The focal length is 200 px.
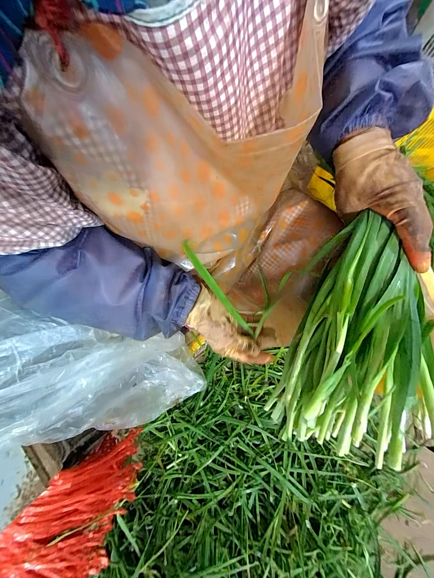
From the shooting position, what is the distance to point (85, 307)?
0.25 meters

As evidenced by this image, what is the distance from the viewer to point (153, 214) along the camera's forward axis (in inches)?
7.49

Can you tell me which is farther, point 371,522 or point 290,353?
point 371,522

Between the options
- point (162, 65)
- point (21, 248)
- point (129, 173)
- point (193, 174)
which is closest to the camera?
point (162, 65)

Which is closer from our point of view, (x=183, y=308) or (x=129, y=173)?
(x=129, y=173)

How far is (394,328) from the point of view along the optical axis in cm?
19.1

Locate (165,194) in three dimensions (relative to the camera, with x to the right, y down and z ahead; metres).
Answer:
(-0.044, -0.080, 0.172)

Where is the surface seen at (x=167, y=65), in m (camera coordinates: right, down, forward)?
(-0.026, -0.120, 0.109)

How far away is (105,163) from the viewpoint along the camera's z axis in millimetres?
148

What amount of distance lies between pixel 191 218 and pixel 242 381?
1.685 feet

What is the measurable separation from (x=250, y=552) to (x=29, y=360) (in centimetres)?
59.3

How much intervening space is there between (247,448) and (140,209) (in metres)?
0.61

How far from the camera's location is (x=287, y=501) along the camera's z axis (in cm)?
48.7

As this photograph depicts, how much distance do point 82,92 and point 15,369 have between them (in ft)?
0.92

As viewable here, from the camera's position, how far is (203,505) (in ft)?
1.53

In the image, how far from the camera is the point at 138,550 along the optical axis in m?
0.43

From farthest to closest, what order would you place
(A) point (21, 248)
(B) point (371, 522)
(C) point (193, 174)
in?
(B) point (371, 522)
(A) point (21, 248)
(C) point (193, 174)

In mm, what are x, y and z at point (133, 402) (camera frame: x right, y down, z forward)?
(-169, 230, 408)

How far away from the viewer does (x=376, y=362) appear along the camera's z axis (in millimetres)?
188

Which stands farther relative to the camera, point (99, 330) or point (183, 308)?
point (99, 330)

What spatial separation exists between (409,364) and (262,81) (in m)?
0.27

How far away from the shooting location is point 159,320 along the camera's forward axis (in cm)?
25.5

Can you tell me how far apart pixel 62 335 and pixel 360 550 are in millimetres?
788
